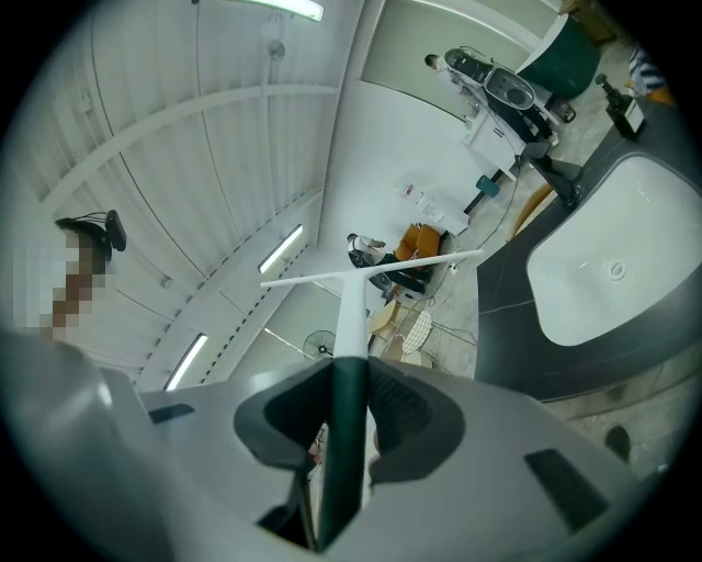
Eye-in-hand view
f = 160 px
**Question:** Say whether the surface at 316,300 sits closer to the lens than the surface at 247,218 does.
**Answer:** Nope

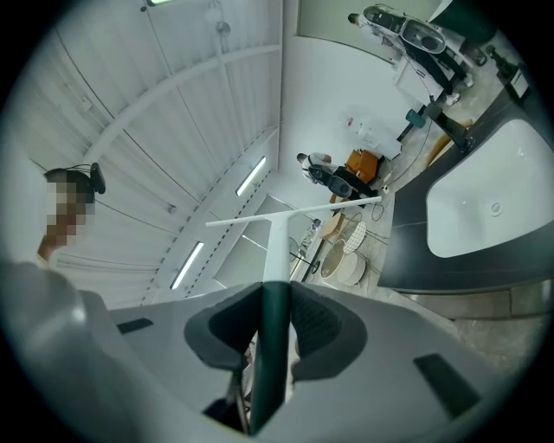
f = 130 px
**Question:** Say whether the surface at 340,262 sits closer to the lens than the surface at 208,144 does.
**Answer:** Yep

